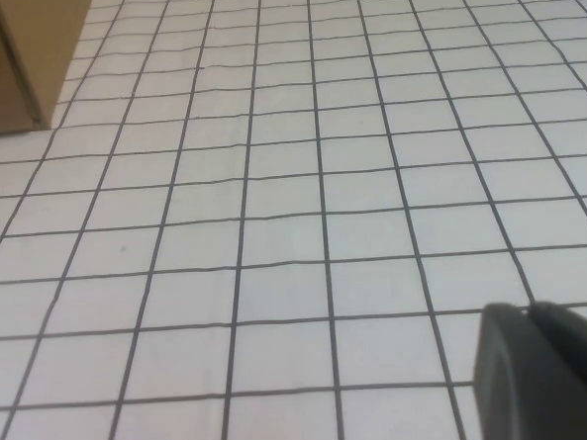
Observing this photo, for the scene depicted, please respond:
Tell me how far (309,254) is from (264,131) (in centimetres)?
13.0

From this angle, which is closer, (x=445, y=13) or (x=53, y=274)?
(x=53, y=274)

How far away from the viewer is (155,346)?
28.2 cm

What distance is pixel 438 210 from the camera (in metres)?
0.340

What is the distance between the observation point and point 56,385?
27.1 cm

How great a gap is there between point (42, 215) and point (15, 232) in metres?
0.019

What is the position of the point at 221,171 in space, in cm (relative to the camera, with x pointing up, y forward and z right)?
(3.1, 38.6, -4.7)

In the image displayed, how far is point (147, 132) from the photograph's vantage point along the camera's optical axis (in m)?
0.431

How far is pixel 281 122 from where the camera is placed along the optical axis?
0.425m

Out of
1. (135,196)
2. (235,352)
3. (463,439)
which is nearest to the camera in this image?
(463,439)

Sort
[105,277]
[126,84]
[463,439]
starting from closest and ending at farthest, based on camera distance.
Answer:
[463,439], [105,277], [126,84]

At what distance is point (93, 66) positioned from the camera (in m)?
0.517

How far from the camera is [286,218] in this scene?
13.58 inches

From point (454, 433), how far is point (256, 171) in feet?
0.675

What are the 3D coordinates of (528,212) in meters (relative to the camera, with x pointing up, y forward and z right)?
(0.004, 0.333, 0.129)

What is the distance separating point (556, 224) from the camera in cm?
32.4

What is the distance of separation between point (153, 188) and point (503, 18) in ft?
1.119

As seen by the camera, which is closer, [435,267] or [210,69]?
[435,267]

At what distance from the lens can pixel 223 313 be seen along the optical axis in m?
0.294

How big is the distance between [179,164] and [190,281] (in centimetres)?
11.0

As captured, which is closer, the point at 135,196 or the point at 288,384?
the point at 288,384

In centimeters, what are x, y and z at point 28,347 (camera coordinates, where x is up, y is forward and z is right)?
(-6.2, 28.9, -12.8)

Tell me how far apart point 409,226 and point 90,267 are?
176 mm
